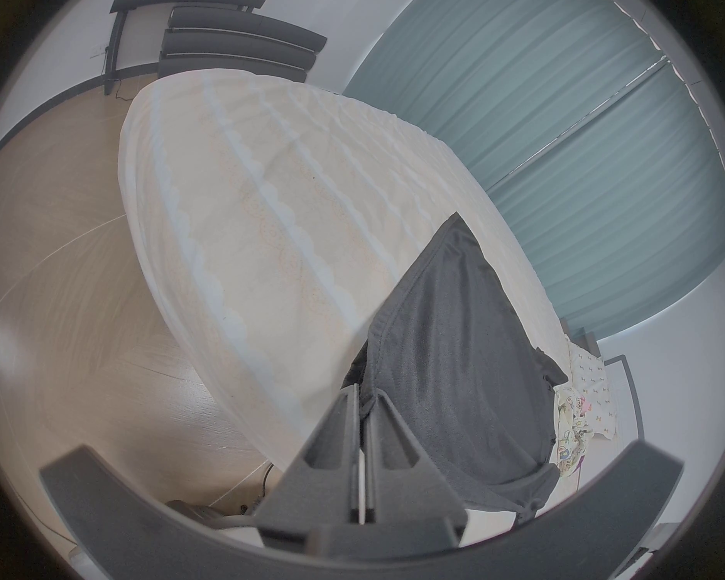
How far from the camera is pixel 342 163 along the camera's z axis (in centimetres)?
23.7

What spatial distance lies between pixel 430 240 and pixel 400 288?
0.126 meters

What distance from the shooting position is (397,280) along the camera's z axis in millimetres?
200

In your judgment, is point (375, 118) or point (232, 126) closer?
point (232, 126)

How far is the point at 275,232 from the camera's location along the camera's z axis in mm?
142

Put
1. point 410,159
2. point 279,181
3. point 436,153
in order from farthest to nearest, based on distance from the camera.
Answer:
point 436,153
point 410,159
point 279,181

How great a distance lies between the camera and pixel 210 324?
0.354 ft

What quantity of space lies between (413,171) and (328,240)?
12.59 inches

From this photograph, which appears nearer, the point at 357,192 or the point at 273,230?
the point at 273,230

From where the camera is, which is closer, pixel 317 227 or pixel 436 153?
pixel 317 227

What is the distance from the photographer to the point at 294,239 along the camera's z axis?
150 millimetres

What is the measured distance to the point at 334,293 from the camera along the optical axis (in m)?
0.153

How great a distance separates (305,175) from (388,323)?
168 millimetres

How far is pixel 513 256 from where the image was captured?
26.43 inches

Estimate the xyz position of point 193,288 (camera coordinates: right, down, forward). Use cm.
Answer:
(-11.1, -0.1, 10.8)

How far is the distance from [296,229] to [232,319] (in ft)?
0.279

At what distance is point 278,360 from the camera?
0.114m

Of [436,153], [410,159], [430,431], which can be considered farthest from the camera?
[436,153]

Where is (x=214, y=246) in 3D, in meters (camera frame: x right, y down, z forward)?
(-0.100, -0.029, 0.115)

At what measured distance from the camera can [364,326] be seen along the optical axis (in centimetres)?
15.6

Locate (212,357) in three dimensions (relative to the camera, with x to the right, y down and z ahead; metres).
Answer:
(-0.100, 0.045, 0.110)

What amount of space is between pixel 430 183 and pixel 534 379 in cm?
47.4

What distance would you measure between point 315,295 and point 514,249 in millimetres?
993
